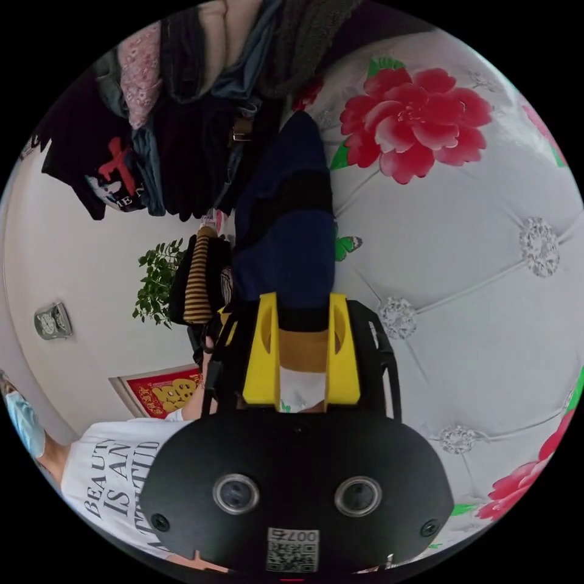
From the lens, the surface at column 342, row 215 is about 5.1 inches away.
Of the surface at column 384, row 167 and the surface at column 188, row 294, the more remote from the camera is the surface at column 188, row 294.
Taking depth into account, the surface at column 189, row 273 and the surface at column 384, row 167 are 16.6 inches apart.
Seen from the camera, the surface at column 188, row 263 lies at a depth of 14.8 inches.
Going straight from the surface at column 188, row 263 to the surface at column 342, row 215 covers 15.4 inches.
The camera sees the surface at column 180, row 311 at a depth of 14.5 inches.
